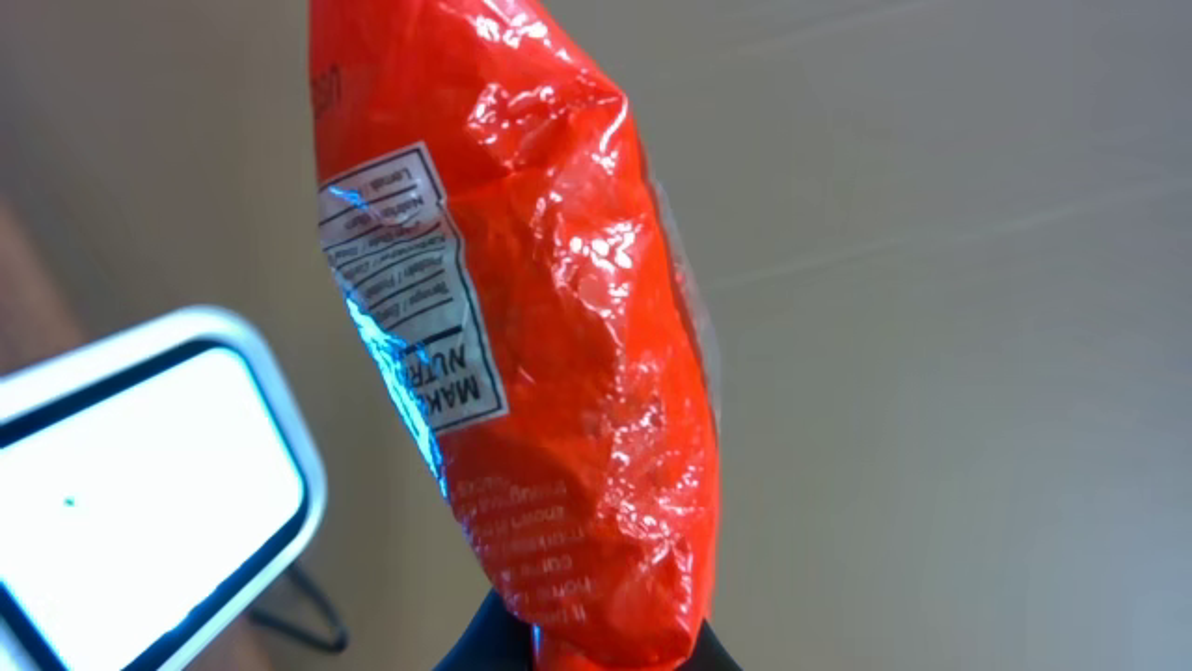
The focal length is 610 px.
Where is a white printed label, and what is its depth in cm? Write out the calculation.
Location: (392, 239)
Edges: (365, 166), (458, 428)
Size in pixels = √((458 − 365)² + (428 − 166)²) = 278 px
Real size ≈ 2.9 cm
Depth = focal length × real size / size in pixels = 610 × 2.9 / 278 = 6.4 cm
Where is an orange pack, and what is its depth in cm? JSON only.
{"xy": [503, 252], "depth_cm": 6.1}
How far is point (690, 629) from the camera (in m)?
0.06
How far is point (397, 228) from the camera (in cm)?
6.3
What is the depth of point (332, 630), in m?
0.31
